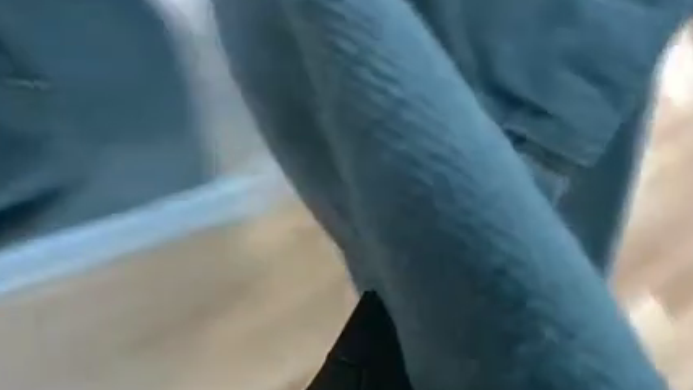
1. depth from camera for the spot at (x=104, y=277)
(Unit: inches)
about 13.0 inches
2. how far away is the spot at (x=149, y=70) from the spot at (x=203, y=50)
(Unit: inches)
about 1.7 inches
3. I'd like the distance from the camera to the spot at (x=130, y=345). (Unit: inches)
about 12.8 inches
